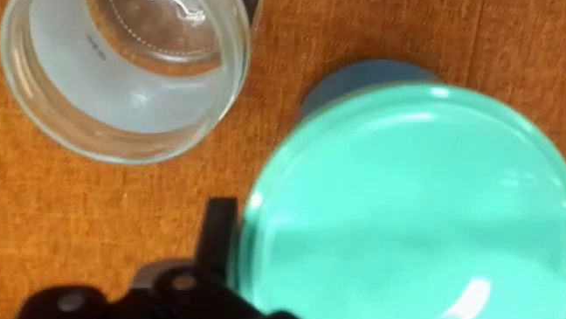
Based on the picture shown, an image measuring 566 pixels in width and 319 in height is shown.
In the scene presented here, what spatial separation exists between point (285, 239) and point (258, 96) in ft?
0.64

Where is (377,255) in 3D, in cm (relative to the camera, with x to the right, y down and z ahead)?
(2.2, 2.3, 15.1)

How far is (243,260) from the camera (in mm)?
150

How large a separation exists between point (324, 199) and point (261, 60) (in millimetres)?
191

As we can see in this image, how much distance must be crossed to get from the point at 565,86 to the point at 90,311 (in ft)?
0.94

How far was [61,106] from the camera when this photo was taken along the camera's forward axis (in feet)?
0.85

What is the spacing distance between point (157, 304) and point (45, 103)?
0.17 metres

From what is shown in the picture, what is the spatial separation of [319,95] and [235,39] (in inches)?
3.90

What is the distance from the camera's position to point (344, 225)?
0.488ft

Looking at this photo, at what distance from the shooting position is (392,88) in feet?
0.48

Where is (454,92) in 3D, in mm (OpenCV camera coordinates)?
(39, -15, 146)

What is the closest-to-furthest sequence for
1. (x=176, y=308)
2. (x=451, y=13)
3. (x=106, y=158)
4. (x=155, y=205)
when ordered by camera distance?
(x=176, y=308), (x=106, y=158), (x=451, y=13), (x=155, y=205)

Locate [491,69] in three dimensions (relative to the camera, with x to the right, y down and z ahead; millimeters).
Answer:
(106, -46, 322)

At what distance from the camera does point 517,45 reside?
0.32 m

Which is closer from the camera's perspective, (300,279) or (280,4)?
(300,279)

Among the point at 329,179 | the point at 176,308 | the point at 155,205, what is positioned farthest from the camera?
the point at 155,205

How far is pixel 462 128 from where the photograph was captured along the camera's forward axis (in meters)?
0.14

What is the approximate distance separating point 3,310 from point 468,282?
0.36 meters

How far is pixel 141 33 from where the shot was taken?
29.0cm

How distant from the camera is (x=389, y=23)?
12.37 inches

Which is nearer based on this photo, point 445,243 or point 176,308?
point 176,308

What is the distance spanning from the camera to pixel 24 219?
391 mm

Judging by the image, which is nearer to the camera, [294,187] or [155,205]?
[294,187]
